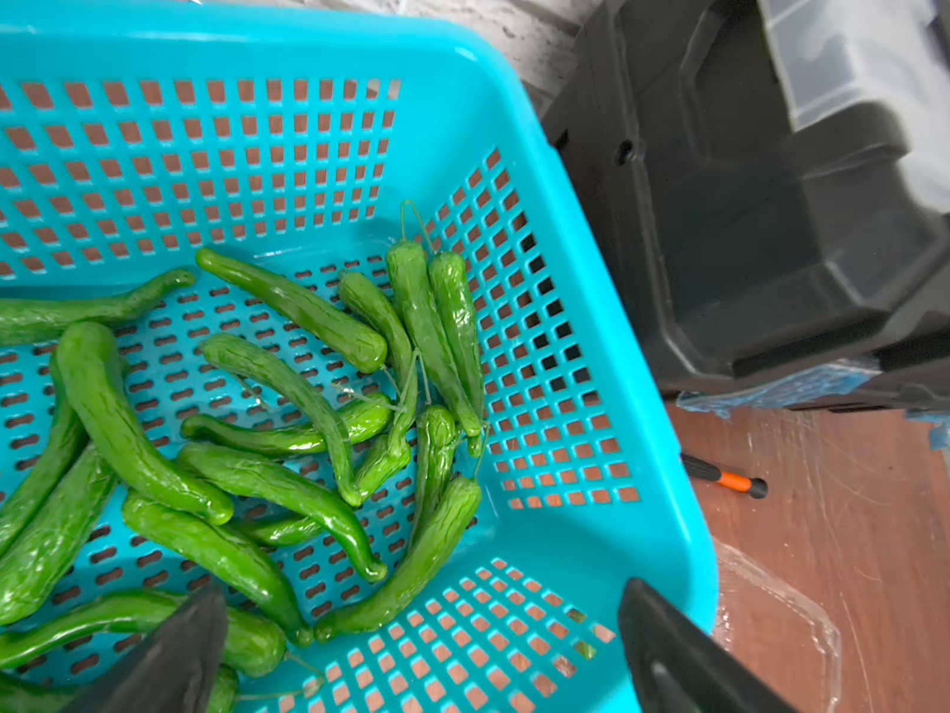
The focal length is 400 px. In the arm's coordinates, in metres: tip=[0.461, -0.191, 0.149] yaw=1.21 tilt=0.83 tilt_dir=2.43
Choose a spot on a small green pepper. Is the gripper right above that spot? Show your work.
Small green pepper: at (361, 617)
Spot straight below the gripper: (351, 541)
Error right in the image ~ 0.008 m
Error up in the image ~ -0.031 m
Image right, in the arm's axes = (cos(yaw), sin(yaw)) = (cos(1.21), sin(1.21)) = (0.353, 0.936)
Image up, in the arm's axes = (-sin(yaw), cos(yaw)) = (-0.936, 0.353)
Move = error right * image right + error up * image up = 0.008 * (0.353, 0.936) + (-0.031) * (-0.936, 0.353) = (0.032, -0.003) m
New position = tip + move = (0.461, -0.191) + (0.032, -0.003) = (0.493, -0.194) m
Length of the move = sqrt(0.032**2 + (-0.003)**2) = 0.032 m
Lined up (within 0.02 m)? 0.032 >= 0.02, so no
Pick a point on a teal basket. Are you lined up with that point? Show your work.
Teal basket: at (85, 139)
Spot straight below the gripper: (351, 541)
Error right in the image ~ -0.113 m
Error up in the image ~ 0.134 m
Image right, in the arm's axes = (cos(yaw), sin(yaw)) = (cos(1.21), sin(1.21)) = (0.353, 0.936)
Image up, in the arm's axes = (-sin(yaw), cos(yaw)) = (-0.936, 0.353)
Move = error right * image right + error up * image up = -0.113 * (0.353, 0.936) + 0.134 * (-0.936, 0.353) = (-0.165, -0.058) m
New position = tip + move = (0.461, -0.191) + (-0.165, -0.058) = (0.296, -0.249) m
Length of the move = sqrt((-0.165)**2 + (-0.058)**2) = 0.175 m
Lined up (within 0.02 m)? 0.175 >= 0.02, so no
